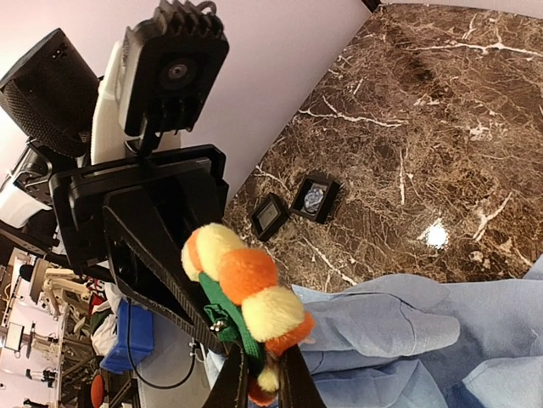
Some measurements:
In the wrist cam view, is the light blue garment at x=402, y=365 up or down from where the gripper points, and by how much (cm)?
10.0 down

Distance the end effector must still advance to draw even with the light blue garment at x=402, y=365 (cm)? Leave out the unit.
4.8

In which direction and by how much should the end effector translate sideways to align with the light blue garment at x=402, y=365 (cm)?
10.4 to the right

